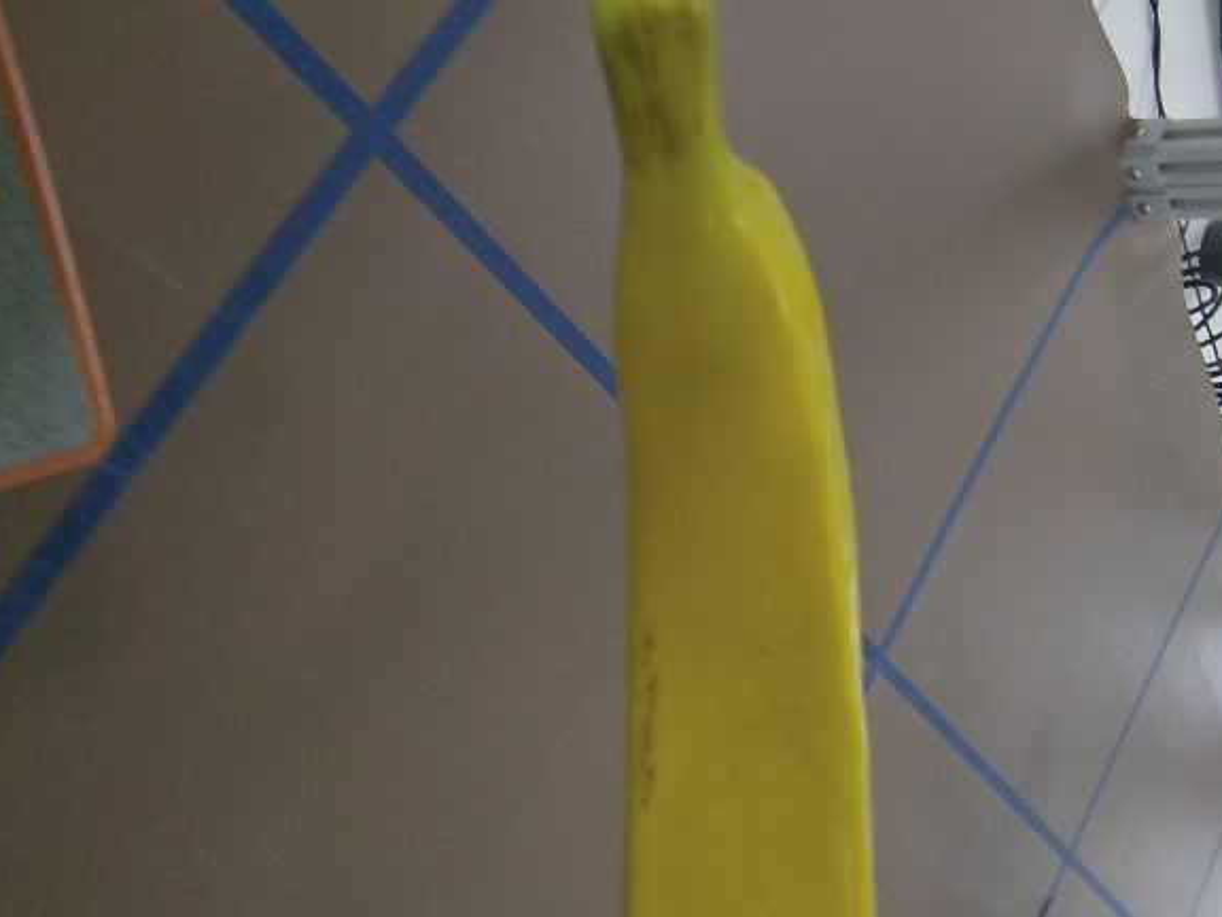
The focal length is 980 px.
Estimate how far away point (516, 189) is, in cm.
36.5
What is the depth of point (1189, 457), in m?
0.83
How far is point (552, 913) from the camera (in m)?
0.45
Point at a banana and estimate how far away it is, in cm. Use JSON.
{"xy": [747, 896], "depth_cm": 11.9}
